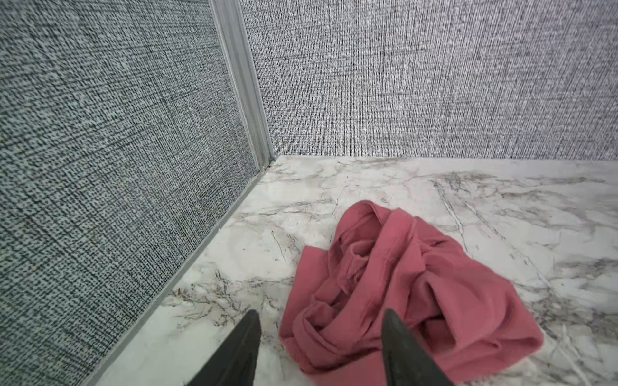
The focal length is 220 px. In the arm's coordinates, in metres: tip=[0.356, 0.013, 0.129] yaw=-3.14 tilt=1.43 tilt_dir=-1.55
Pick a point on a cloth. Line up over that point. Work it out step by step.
Cloth: at (391, 263)
Going straight down, the gripper lands: below the picture
Gap right in the picture: about 0.064 m
Gap up in the picture: about 0.083 m
Picture right, in the arm's axes = (cos(yaw), sin(yaw)) = (cos(-3.14), sin(-3.14)) = (-1.000, -0.002)
Picture up, in the arm's axes = (-sin(yaw), cos(yaw)) = (0.002, -1.000)
Move = gap right * picture right + gap up * picture up = 0.064 * (-1.000, -0.002) + 0.083 * (0.002, -1.000) = (-0.064, -0.083) m
New position = tip + move = (0.356, 0.013) + (-0.064, -0.083) = (0.292, -0.070) m
Length of the move = sqrt((-0.064)^2 + (-0.083)^2) = 0.105 m
Lined up before the move (within 0.02 m)? 0.105 >= 0.02, so no
